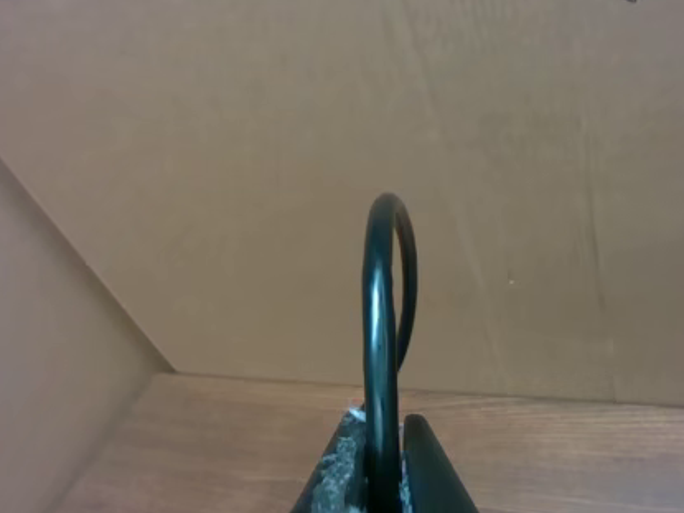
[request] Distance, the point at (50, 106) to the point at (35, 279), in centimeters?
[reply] 35.6cm
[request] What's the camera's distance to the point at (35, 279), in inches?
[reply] 38.4in
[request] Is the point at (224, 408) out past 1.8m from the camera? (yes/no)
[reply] No
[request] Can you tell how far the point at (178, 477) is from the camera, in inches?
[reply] 35.9in
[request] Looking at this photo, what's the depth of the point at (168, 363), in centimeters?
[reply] 114.3cm
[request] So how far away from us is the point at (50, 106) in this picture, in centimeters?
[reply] 74.9cm
